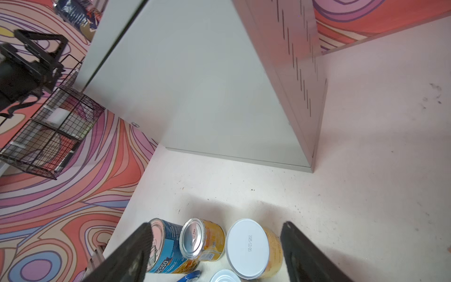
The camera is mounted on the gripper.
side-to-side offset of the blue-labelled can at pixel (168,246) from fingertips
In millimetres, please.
left: 85
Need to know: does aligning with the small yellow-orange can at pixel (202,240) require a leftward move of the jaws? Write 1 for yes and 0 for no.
1
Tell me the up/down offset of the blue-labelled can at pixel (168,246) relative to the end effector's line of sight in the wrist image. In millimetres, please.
down: 205
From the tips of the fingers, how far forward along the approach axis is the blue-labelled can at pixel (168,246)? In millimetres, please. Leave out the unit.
117
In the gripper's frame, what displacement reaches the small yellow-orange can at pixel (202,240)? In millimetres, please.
left: 21, then down: 187, then forward: 115
